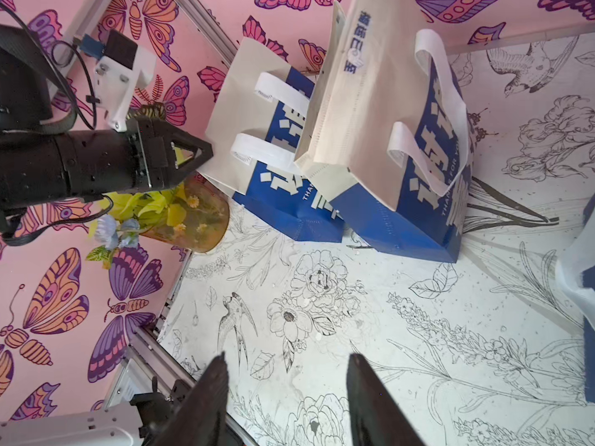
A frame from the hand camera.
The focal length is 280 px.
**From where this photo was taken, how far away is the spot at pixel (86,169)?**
Approx. 0.23 m

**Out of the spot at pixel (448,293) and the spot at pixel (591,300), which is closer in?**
The spot at pixel (591,300)

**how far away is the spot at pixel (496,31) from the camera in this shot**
Approx. 0.49 m

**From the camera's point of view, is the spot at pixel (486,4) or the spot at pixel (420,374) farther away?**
The spot at pixel (486,4)

